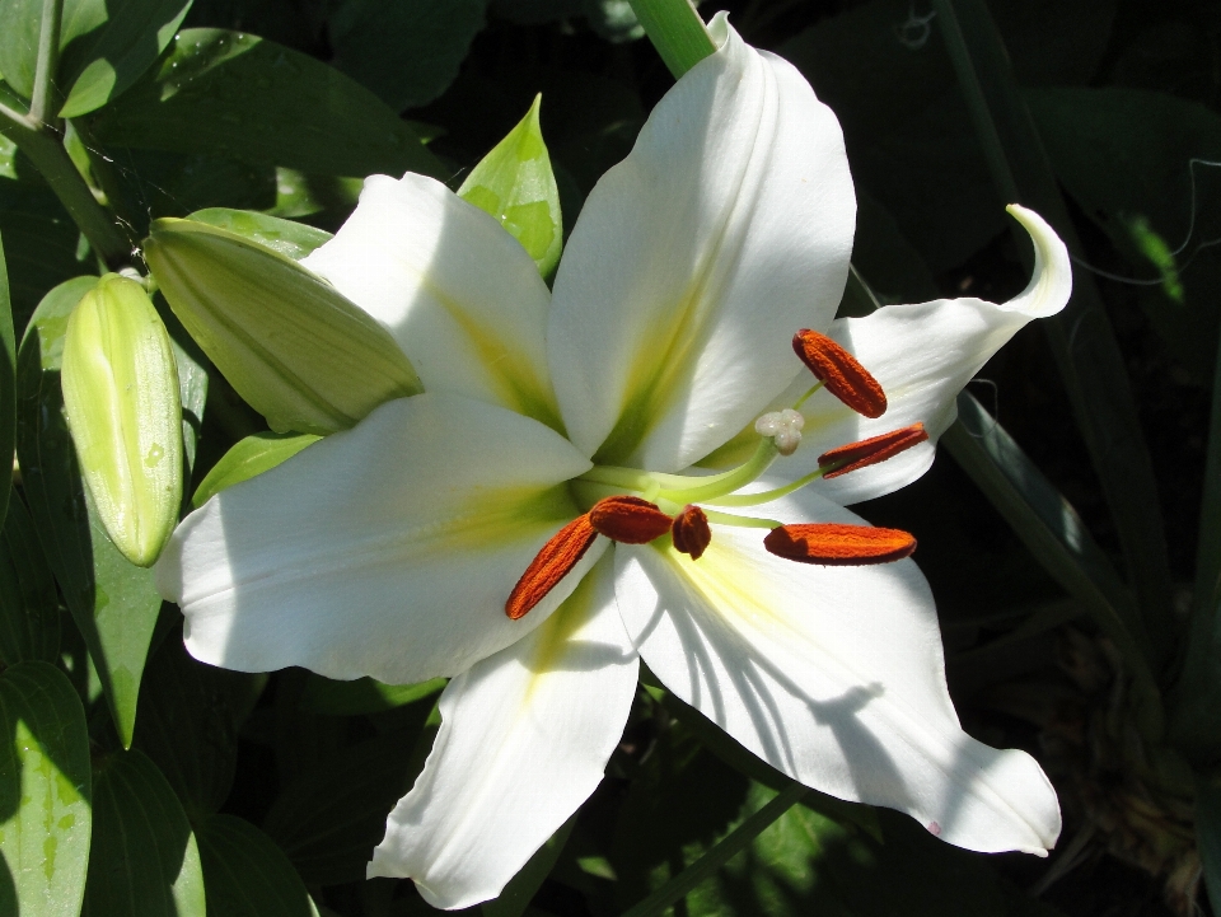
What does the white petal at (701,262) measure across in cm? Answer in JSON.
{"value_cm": 6.1}

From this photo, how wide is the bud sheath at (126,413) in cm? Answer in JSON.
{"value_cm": 2.5}

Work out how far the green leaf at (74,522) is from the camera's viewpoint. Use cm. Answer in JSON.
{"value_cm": 40.2}

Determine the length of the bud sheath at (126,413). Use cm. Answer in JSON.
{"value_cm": 6.6}

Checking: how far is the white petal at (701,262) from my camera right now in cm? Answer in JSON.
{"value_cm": 38.6}

